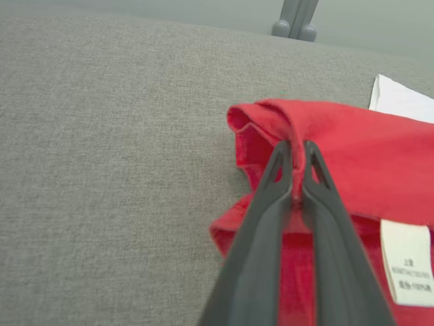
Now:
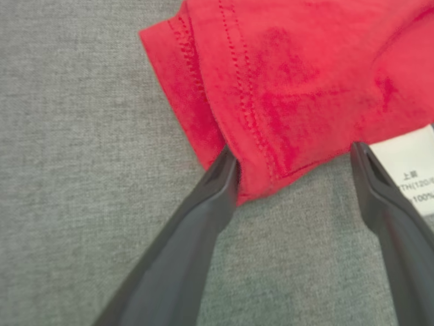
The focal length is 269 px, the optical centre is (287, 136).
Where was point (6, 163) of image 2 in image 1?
out of view
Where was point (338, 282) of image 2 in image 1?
out of view
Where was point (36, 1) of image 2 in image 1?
[76, 253]
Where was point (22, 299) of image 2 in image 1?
out of view
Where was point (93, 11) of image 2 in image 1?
[130, 265]
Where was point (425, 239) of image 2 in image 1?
on the gripper
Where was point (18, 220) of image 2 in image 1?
out of view
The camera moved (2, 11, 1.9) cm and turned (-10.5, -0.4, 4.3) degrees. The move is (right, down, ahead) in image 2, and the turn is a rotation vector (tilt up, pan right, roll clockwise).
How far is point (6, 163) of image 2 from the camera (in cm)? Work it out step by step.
Same point in image 1: out of view, so can't triangulate
Estimated depth: about 9.5 cm
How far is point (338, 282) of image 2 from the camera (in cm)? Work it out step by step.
Same point in image 1: out of view, so can't triangulate
Estimated depth: about 10.9 cm
